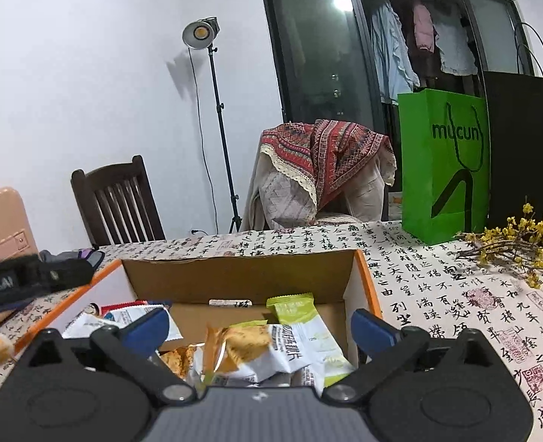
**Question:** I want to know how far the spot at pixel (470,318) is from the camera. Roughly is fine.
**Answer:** Roughly 24 centimetres.

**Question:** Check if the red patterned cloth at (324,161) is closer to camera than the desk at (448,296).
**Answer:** No.

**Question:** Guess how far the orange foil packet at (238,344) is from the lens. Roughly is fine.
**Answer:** About 16 centimetres.

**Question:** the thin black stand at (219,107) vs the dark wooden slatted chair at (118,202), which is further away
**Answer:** That's the thin black stand.

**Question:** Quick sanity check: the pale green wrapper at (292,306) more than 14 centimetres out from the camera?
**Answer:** Yes.

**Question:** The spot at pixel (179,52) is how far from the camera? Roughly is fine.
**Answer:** Around 153 centimetres.

